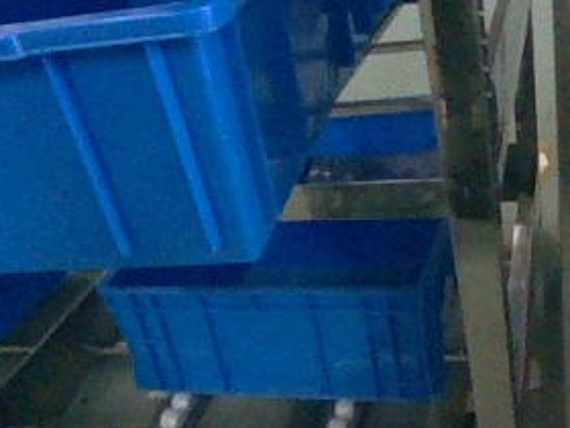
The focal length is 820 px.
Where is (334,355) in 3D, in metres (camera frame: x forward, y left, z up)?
(0.975, -0.061, -0.172)

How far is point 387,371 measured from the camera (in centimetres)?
96.6

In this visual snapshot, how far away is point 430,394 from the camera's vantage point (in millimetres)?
963

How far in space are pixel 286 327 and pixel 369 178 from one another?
0.358 m

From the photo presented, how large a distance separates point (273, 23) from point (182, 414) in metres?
0.662

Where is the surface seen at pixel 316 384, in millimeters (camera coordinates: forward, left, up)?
(1011, -40, -215)

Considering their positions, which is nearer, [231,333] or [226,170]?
[226,170]

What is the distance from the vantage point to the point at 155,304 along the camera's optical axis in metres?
1.024

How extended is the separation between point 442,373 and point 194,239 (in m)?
0.538

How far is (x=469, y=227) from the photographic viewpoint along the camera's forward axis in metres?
0.651

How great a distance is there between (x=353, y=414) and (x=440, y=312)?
173mm

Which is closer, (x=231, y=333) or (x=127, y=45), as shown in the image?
(x=127, y=45)

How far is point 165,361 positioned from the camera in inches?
42.47

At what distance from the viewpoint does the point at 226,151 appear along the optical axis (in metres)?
0.505

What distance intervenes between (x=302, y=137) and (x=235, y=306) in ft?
1.272

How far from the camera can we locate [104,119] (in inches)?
19.94

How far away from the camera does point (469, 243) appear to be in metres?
0.660

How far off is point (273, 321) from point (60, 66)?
21.25 inches

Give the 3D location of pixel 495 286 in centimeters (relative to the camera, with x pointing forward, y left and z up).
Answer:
(68.8, -18.2, -6.3)

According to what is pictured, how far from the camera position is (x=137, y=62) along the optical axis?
478mm
